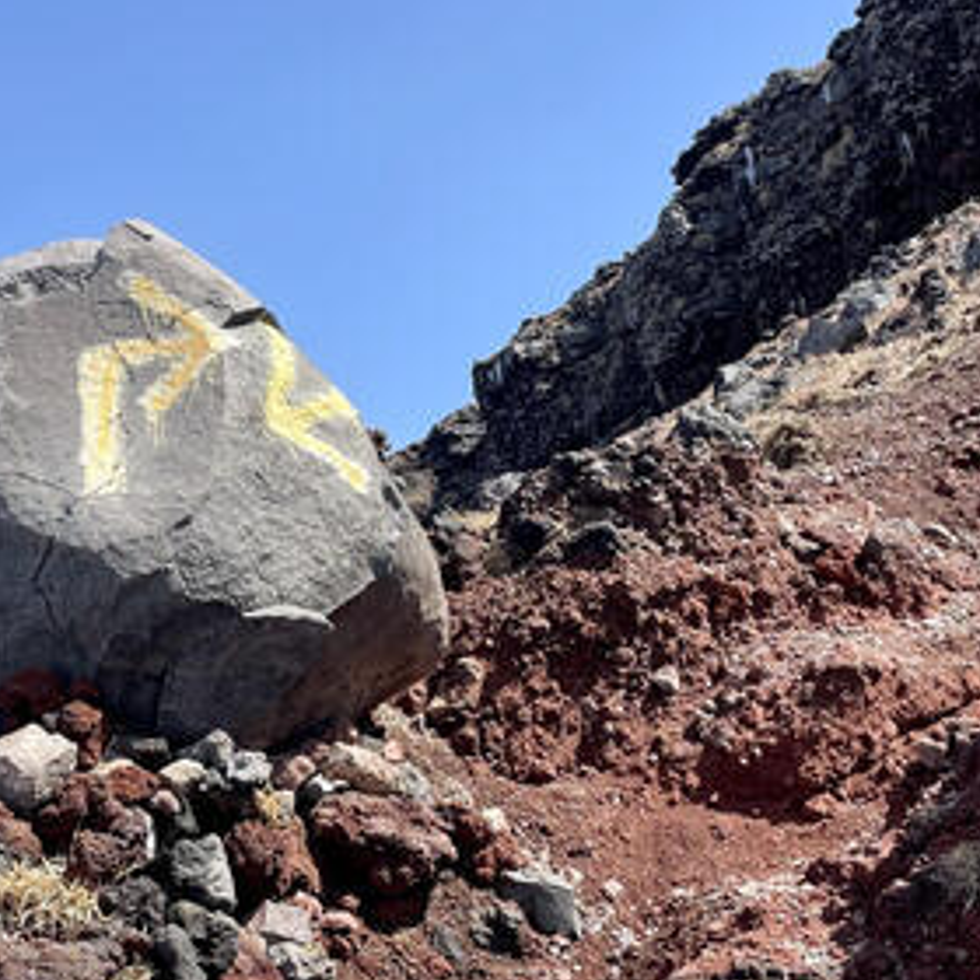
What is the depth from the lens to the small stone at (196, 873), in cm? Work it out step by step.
Opposite edges: (210, 834), (210, 911)
Physical size across the view ≈ 28.8 cm
Size in pixels = 911 - 834 = 77 px
Focal length ≈ 1590 px
Distance = focal length · physical size / size in pixels = 1590 · 28.8 / 77 = 594.7 cm
